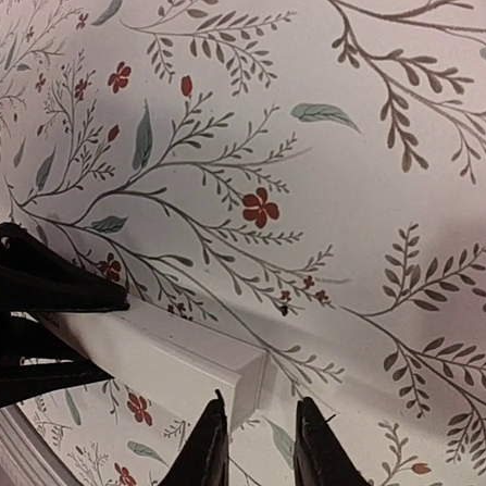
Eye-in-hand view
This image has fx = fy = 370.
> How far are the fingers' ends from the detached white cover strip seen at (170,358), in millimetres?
39
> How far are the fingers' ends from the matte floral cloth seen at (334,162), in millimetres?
79
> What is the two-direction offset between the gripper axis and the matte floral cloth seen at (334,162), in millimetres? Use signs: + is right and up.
(25, 55)
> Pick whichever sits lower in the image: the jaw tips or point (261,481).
point (261,481)
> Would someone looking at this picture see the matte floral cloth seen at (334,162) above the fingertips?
yes
